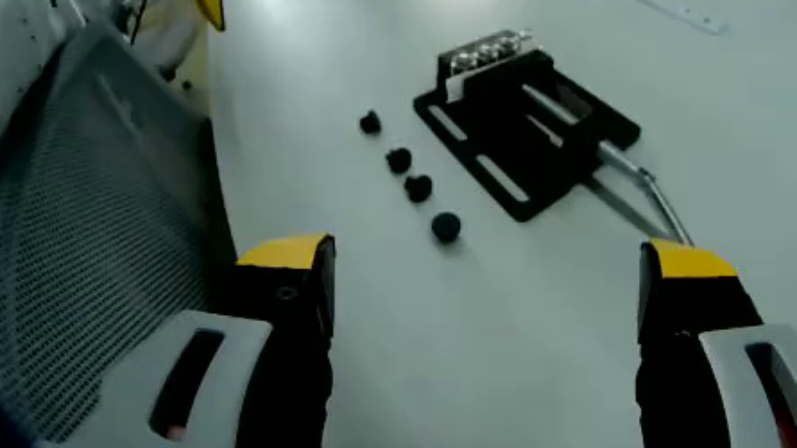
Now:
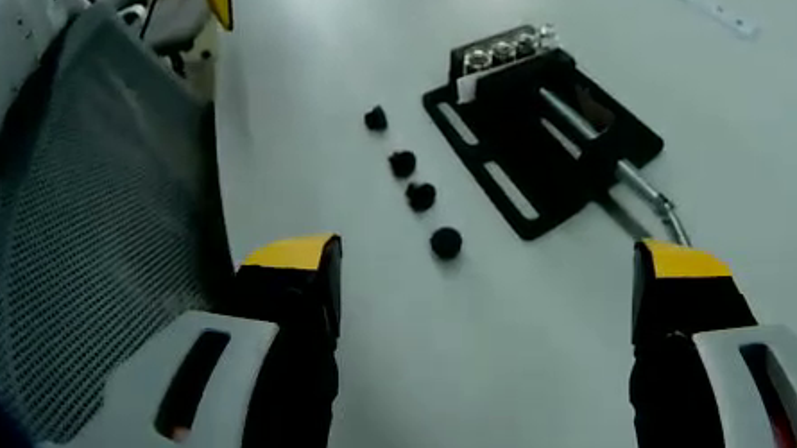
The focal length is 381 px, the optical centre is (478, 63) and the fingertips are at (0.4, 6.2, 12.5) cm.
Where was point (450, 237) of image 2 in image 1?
[449, 221]
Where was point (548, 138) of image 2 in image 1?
[535, 131]
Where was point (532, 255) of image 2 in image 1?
[526, 234]
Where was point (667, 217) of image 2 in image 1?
[649, 189]
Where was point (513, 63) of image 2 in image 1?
[496, 63]
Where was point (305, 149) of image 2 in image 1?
[303, 152]
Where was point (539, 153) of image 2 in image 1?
[527, 144]
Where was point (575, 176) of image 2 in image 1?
[561, 162]
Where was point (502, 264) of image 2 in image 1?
[498, 243]
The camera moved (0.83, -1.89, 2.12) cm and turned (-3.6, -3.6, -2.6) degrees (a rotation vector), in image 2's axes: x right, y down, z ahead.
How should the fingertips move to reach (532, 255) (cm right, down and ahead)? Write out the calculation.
Same point in image 1: (526, 234)
Lens distortion: too large to triangulate
Depth ≈ 20.7 cm
Right of the camera ≈ 3.3 cm
Down from the camera ≈ 11.5 cm
Offset = (right, down, depth) − fingertips = (3.3, 11.5, 20.7) − (0.4, 6.2, 12.5) = (2.9, 5.3, 8.2) cm
Is that point where the fingertips would close? no
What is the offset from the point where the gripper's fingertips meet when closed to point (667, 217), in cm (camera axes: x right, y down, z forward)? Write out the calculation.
Same point in image 1: (649, 189)
Lens distortion: too large to triangulate
Depth ≈ 18.9 cm
Right of the camera ≈ 11.0 cm
Down from the camera ≈ 9.0 cm
Offset = (right, down, depth) − fingertips = (11.0, 9.0, 18.9) − (0.4, 6.2, 12.5) = (10.6, 2.8, 6.4) cm
Is that point where the fingertips would close? no
